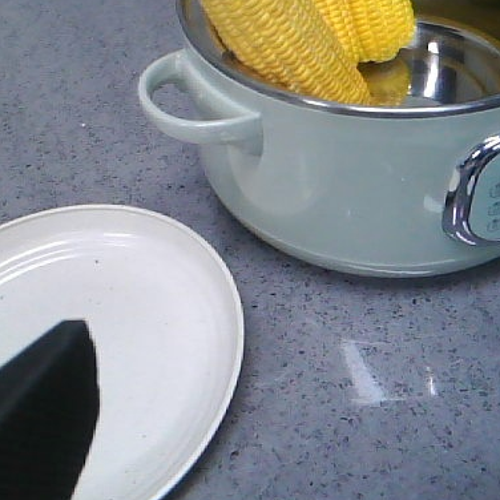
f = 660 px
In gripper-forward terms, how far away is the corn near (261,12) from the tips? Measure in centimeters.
For the fingertips to be even with the corn near (261,12), the arm must advance 21.0 cm.
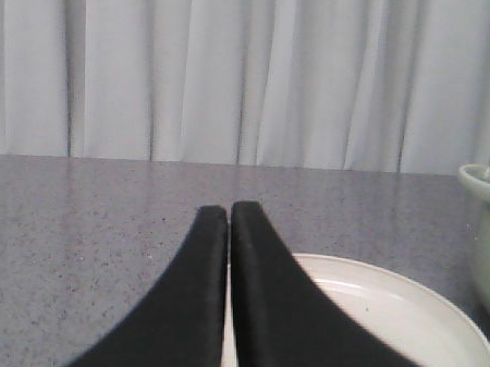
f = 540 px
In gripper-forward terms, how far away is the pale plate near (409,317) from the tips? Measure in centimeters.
For the fingertips to be even with the pale plate near (409,317), the arm must advance 20.5 cm.
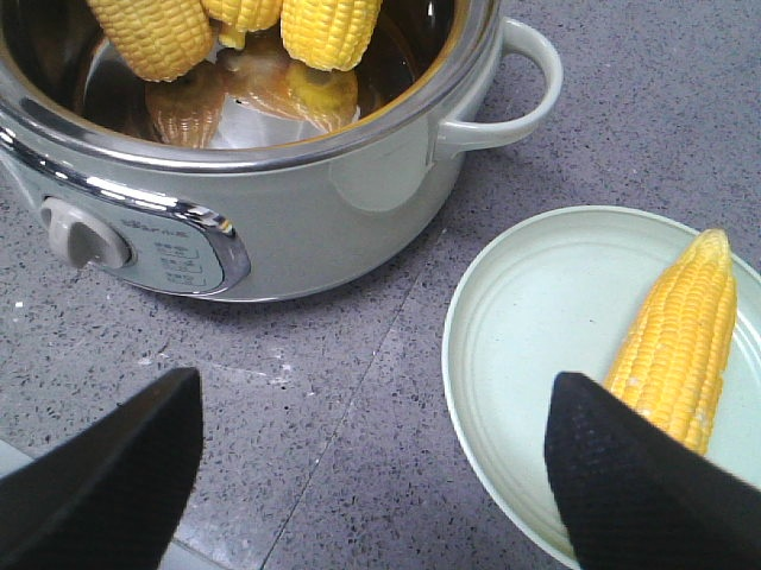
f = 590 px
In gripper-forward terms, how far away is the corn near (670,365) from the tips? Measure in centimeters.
For the fingertips to be even with the corn near (670,365), the arm must advance 14.2 cm.
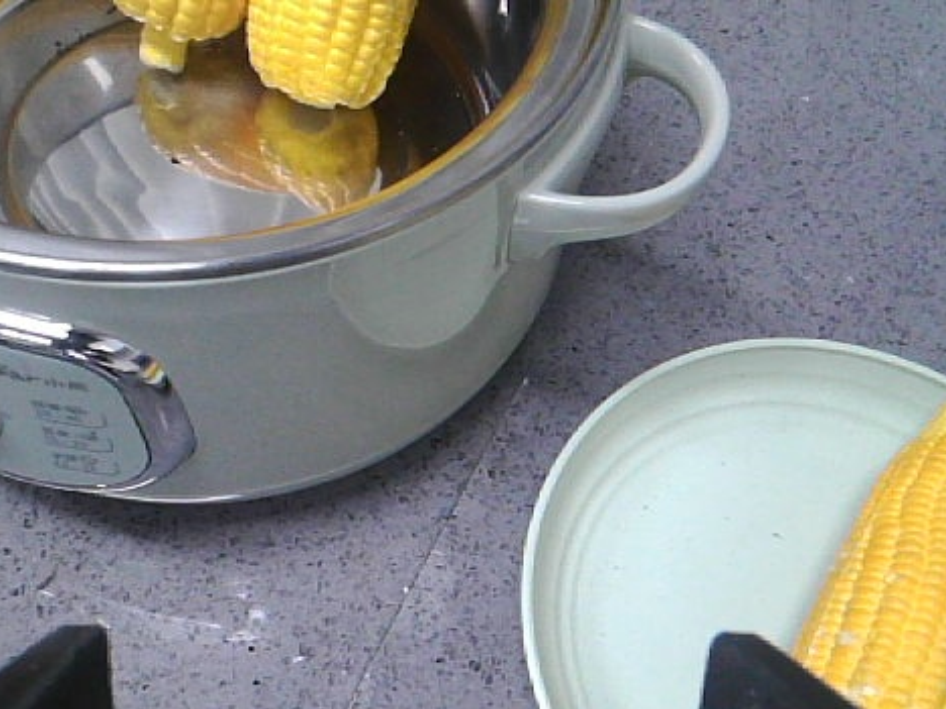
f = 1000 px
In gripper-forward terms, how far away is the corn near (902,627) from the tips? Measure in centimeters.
For the fingertips to be even with the corn near (902,627), the arm must advance 13.9 cm.
